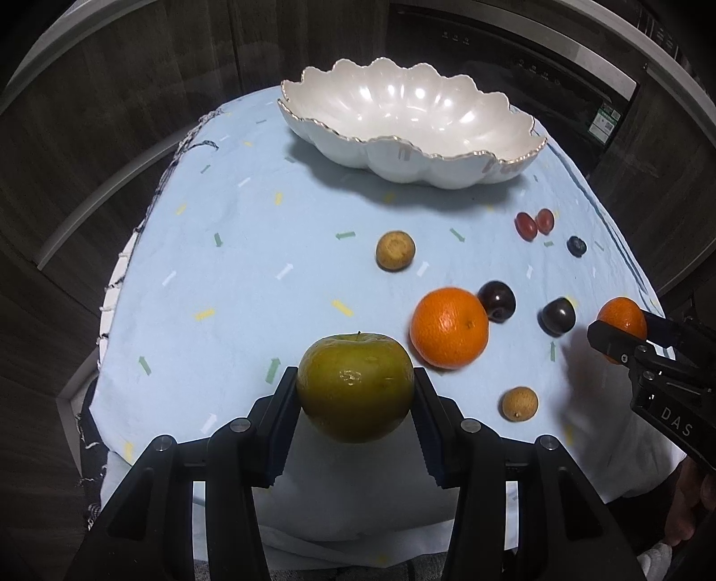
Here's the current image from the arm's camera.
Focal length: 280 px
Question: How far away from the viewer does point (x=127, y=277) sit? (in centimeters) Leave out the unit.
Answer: 17.5

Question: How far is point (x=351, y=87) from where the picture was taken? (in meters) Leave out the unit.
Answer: 0.282

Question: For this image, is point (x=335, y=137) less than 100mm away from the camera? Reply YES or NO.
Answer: NO

